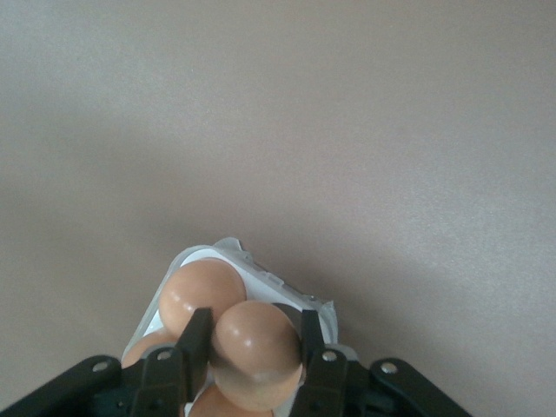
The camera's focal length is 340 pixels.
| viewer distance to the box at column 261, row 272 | 19 cm |
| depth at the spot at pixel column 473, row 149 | 19 cm |
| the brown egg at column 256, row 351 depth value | 13 cm |
